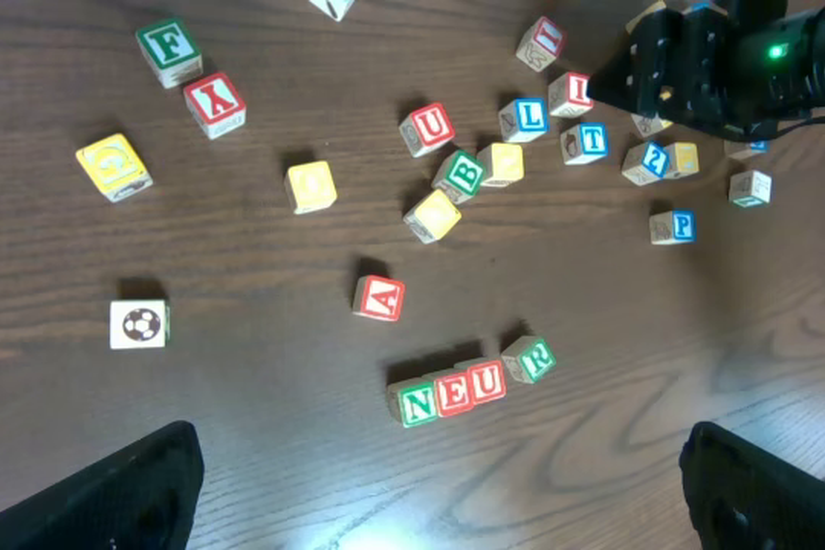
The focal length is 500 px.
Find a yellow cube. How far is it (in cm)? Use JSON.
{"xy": [309, 185], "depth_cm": 35.9}
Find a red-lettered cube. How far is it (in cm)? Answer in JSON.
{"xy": [214, 101], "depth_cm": 33.9}
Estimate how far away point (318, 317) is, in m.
0.39
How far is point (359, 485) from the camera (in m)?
0.39
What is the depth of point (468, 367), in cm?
40.3
